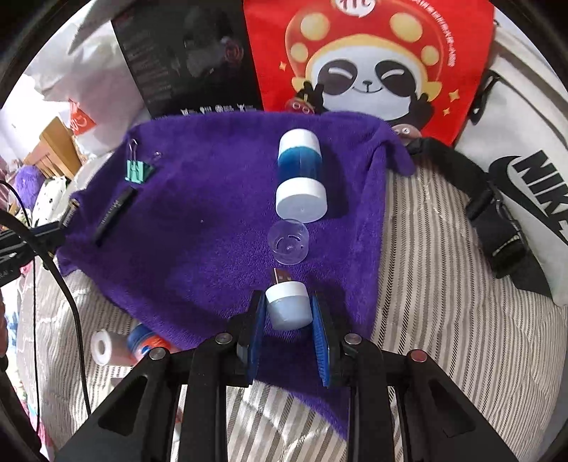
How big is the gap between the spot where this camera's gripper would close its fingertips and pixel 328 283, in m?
0.03

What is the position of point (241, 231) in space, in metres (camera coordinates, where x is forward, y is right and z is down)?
(0.166, -0.036, -0.007)

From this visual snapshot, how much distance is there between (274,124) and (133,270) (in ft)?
0.63

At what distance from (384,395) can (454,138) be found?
25.1 cm

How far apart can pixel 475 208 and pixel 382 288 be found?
12.4 cm

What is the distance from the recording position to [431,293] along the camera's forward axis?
5.27 inches

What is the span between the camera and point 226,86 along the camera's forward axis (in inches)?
8.37

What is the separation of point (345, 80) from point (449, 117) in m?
0.12

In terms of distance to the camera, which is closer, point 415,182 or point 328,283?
point 328,283

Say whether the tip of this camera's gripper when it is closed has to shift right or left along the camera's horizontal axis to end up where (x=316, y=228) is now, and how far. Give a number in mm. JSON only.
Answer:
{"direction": "right", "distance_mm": 19}

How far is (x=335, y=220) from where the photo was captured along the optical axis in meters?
0.16

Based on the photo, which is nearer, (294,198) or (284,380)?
(284,380)

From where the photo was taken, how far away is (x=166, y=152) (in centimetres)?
23.3

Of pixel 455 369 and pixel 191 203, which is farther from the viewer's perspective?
pixel 191 203

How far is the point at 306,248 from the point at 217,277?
67 millimetres

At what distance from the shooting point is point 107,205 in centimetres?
20.7

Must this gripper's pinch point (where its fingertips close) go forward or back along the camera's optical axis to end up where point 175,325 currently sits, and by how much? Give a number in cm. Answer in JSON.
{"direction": "back", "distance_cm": 2.3}

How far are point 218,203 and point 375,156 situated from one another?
0.452ft

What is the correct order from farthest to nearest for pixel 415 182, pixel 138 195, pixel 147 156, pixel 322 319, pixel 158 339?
pixel 147 156 > pixel 138 195 > pixel 415 182 > pixel 158 339 > pixel 322 319

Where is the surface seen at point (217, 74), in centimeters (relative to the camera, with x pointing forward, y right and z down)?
(19.6, -8.6, -20.2)

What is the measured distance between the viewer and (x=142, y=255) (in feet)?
0.55

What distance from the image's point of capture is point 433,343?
117mm

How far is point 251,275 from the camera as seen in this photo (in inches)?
5.87

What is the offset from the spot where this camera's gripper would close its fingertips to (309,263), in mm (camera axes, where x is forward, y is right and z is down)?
(20, 13, -21)

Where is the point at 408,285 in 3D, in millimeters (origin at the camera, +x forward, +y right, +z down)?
(139, 87, 32)

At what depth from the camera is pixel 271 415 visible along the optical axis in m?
0.11

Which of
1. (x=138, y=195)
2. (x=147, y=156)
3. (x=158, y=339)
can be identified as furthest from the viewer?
(x=147, y=156)
